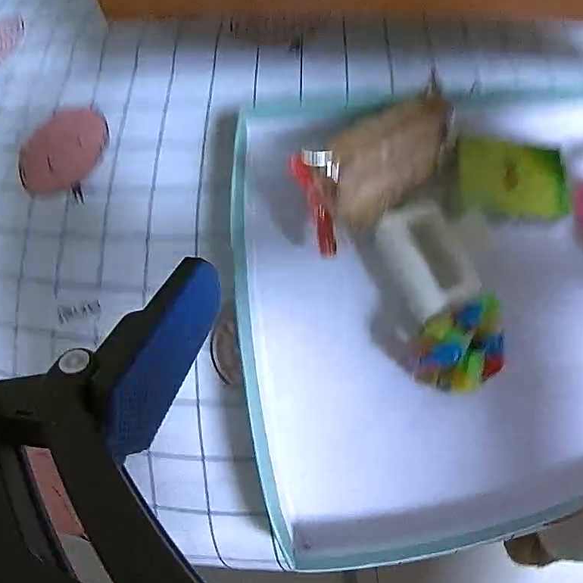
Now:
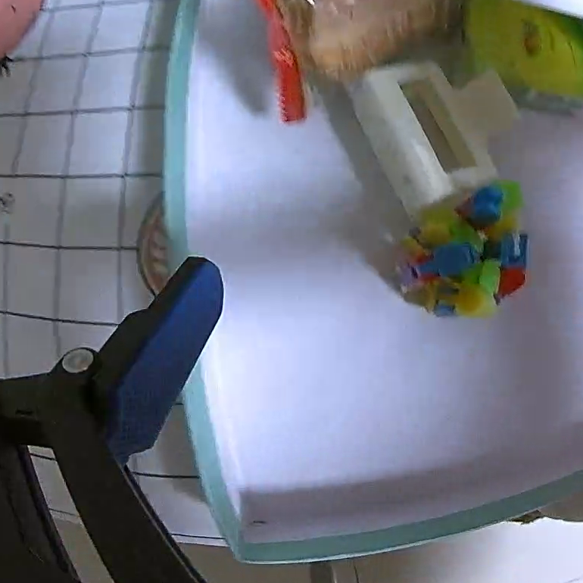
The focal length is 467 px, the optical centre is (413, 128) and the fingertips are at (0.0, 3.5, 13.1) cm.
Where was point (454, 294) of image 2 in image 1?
[450, 377]
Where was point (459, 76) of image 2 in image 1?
[452, 212]
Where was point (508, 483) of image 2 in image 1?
[503, 513]
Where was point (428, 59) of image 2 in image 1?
[429, 200]
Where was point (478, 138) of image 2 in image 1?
[467, 260]
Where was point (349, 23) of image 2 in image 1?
[365, 186]
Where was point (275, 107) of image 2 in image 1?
[313, 243]
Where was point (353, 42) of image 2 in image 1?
[369, 199]
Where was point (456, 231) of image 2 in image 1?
[450, 332]
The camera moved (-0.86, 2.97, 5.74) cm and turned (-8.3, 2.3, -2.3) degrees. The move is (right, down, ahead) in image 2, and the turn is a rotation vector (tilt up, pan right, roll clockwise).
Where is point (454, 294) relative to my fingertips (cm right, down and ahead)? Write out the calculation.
Same point in image 1: (450, 377)
Lens distortion: noticeable, but triangulation still works here
Without the rotation = (450, 377) rotated by (8.3, -2.3, 2.3) degrees = (421, 296)
Shift in x = 421 - 454 = -33 px
Pixels from centre = 421 - 413 = 8 px
Depth = (focal length · move right - pixels from centre · move ahead) / shift = (467 · (-0.86) - 8 · 5.74) / (-33) = (-401.62 - 45.92) / (-33) = -447.54 / (-33) = 13.6 cm
Right of the camera ≈ 1.2 cm
Down from the camera ≈ 5.1 cm
Offset = (right, down, depth) - fingertips = (1.2, 5.1, 13.6) - (0.0, 3.5, 13.1) = (1.2, 1.6, 0.5) cm
Between the fingers? maybe
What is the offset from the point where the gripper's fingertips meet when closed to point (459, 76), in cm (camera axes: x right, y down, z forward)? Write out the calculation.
Same point in image 1: (452, 212)
Lens distortion: small
Without the rotation = (452, 212) rotated by (8.3, -2.3, 2.3) degrees = (431, 144)
Shift in y = 144 - 76 = 68 px
Pixels from centre = 144 - 128 = 16 px
Depth = (focal length · move down - pixels from centre · move ahead) / shift = (467 · 2.97 - 16 · 5.74) / 68 = (1386.99 - 91.84) / 68 = 1295.15 / 68 = 19.0 cm
Right of the camera = (x - centre x) · depth / focal length = (459 - 413) · 19.0 / 467 = 1.9 cm
Down from the camera = (y - centre y) · depth / focal length = (76 - 128) · 19.0 / 467 = -2.1 cm
Offset = (right, down, depth) - fingertips = (1.9, -2.1, 19.0) - (0.0, 3.5, 13.1) = (1.9, -5.6, 5.9) cm
Between the fingers? no
